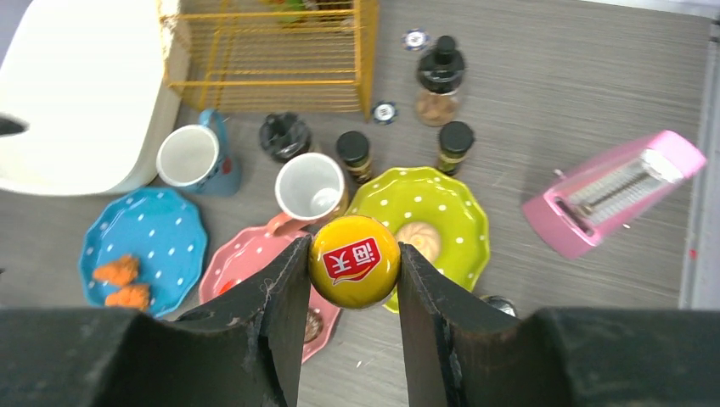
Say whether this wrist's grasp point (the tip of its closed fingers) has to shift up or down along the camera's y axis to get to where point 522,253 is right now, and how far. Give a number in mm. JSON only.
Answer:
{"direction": "down", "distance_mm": 47}

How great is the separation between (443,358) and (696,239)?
1.894 ft

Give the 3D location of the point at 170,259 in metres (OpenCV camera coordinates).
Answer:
(-0.280, 0.079, 0.533)

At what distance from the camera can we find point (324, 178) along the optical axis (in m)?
0.473

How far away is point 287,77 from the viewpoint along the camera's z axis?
1.949 feet

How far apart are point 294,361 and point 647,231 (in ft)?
1.742

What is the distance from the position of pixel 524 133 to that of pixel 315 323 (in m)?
0.391

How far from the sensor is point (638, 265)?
1.510 ft

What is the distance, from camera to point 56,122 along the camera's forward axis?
0.626m

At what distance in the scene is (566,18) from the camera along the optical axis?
55.9cm

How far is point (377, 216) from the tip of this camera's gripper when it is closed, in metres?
0.361

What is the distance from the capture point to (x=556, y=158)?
0.507m

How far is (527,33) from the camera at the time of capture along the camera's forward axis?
560mm

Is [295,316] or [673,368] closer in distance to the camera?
[673,368]

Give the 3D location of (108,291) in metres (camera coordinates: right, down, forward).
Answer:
(-0.369, 0.126, 0.528)

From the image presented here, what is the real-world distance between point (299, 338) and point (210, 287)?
44.5cm

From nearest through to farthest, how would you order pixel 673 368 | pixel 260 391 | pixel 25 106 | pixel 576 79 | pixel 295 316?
pixel 673 368
pixel 260 391
pixel 295 316
pixel 576 79
pixel 25 106

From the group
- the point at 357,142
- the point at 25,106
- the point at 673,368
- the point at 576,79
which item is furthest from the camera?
the point at 25,106

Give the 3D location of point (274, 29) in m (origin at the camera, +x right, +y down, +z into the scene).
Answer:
(-0.147, -0.296, 0.614)

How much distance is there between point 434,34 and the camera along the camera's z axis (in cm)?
58.1

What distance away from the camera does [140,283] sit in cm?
51.8

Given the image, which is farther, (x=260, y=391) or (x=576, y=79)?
(x=576, y=79)

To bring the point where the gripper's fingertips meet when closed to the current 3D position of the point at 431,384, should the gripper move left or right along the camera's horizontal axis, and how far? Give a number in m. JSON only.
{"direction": "right", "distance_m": 0.018}

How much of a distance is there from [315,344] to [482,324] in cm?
44.0

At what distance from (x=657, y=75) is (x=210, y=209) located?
2.229ft

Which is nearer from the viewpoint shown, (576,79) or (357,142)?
(357,142)

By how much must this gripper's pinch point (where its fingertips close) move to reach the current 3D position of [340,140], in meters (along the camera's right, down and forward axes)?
(-0.023, -0.094, 0.291)
